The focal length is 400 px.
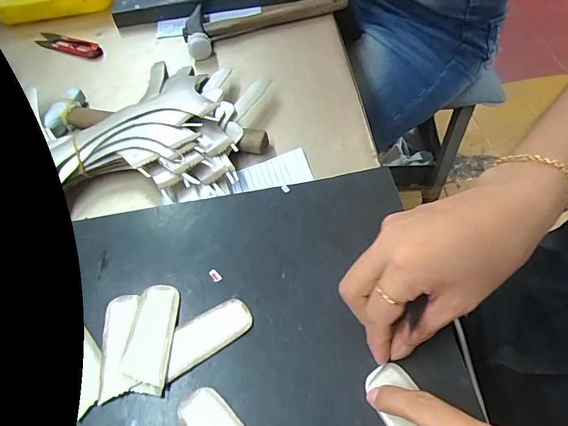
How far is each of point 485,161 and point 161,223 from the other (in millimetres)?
1191

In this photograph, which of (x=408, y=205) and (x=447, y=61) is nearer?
(x=447, y=61)

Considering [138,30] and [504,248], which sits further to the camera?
[138,30]

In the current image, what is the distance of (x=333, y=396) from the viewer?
0.262 m

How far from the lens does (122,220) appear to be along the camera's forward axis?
352 millimetres

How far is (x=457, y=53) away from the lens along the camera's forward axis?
63.9cm

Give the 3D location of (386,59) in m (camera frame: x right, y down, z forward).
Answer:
(0.166, -0.249, 0.646)

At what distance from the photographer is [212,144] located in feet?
1.269

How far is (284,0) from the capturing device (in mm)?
546

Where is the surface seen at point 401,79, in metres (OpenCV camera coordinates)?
(0.188, -0.215, 0.644)

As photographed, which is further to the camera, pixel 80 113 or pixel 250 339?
pixel 80 113

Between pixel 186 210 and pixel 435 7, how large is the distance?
0.519 meters

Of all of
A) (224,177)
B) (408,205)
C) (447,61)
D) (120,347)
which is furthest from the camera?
(408,205)

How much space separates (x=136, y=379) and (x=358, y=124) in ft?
1.022

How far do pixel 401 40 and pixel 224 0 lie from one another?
0.936ft

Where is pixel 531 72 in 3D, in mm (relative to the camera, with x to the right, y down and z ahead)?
(960, -545, 1550)

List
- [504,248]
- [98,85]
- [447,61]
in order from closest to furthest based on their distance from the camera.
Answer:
1. [504,248]
2. [98,85]
3. [447,61]

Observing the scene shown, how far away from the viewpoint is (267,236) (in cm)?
33.4

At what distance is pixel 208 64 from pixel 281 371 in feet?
1.256

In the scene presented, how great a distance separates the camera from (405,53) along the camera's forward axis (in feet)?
2.098

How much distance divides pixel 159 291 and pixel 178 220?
6.5cm

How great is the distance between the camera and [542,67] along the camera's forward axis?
154.4 centimetres

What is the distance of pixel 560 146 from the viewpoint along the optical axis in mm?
266
